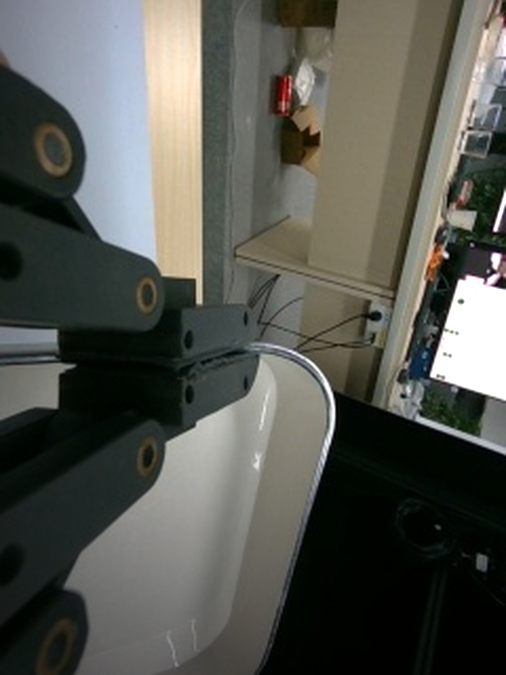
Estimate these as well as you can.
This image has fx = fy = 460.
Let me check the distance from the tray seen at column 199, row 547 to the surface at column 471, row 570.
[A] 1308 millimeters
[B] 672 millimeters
A
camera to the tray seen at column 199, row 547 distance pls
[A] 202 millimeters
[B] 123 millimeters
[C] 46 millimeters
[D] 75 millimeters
A
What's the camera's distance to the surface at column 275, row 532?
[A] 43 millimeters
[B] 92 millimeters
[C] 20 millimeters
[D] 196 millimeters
D
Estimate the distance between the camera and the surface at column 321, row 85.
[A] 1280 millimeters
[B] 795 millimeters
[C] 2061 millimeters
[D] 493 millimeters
C
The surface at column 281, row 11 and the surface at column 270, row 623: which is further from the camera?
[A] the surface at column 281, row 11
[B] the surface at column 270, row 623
A
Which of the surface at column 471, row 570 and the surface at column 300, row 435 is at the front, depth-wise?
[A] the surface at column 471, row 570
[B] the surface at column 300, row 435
B
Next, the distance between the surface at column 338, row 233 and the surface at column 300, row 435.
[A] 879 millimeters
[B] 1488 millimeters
B
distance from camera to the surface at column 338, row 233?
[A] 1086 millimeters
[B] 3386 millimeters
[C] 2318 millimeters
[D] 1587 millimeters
D
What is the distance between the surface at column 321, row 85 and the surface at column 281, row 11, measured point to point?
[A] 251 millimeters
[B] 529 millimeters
B
